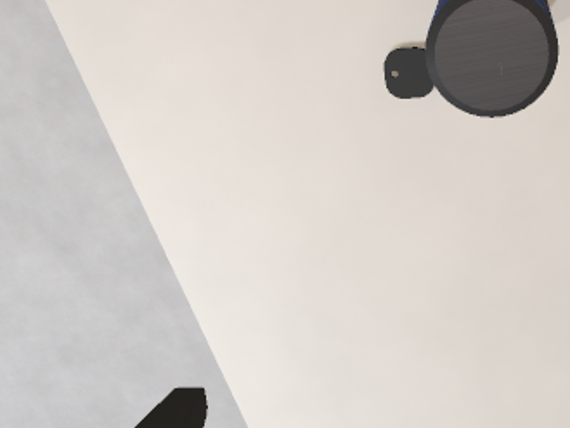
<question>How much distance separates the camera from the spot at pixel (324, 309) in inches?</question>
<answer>roughly 23.1 inches</answer>
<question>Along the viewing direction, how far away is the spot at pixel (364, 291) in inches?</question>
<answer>roughly 22.7 inches</answer>
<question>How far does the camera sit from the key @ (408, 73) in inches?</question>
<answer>roughly 20.5 inches</answer>
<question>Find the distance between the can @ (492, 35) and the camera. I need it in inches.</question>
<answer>roughly 14.8 inches</answer>
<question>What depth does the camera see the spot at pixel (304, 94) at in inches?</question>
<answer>roughly 21.3 inches</answer>
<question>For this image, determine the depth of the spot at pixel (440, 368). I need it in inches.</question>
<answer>roughly 23.1 inches</answer>
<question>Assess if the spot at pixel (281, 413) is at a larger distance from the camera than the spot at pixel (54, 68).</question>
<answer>no</answer>
